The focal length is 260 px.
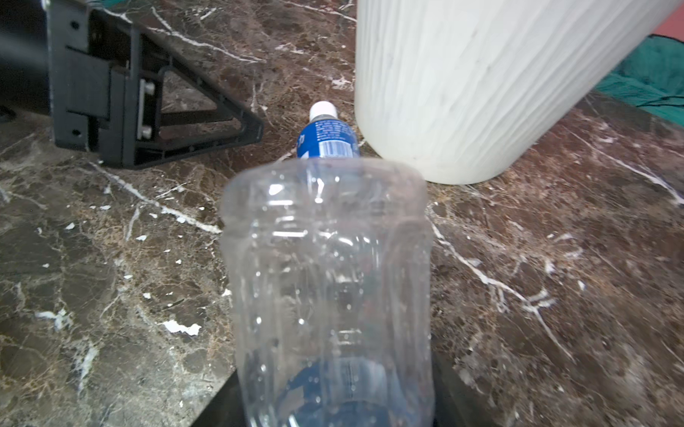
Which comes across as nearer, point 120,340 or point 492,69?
point 492,69

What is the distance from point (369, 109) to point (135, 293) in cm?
27.0

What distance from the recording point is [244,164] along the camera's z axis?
287 millimetres

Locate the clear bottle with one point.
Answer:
(327, 280)

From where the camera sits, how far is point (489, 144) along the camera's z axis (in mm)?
231

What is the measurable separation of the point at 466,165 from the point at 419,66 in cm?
10.8

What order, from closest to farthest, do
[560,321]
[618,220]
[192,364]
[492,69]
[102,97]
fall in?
[102,97]
[492,69]
[192,364]
[560,321]
[618,220]

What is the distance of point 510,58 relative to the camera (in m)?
0.17

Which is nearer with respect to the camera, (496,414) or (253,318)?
(253,318)

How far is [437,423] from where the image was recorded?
0.230ft

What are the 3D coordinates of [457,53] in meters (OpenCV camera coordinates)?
(0.077, -0.100, 0.173)

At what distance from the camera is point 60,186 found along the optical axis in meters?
0.26

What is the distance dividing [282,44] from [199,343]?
39.6cm

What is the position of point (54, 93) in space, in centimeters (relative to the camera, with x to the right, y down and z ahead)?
(-13.6, -5.4, 12.3)

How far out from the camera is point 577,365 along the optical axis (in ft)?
0.69

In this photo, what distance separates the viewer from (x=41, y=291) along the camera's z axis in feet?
0.70

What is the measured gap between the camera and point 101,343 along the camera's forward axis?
0.20 meters

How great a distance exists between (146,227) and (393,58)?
0.871ft
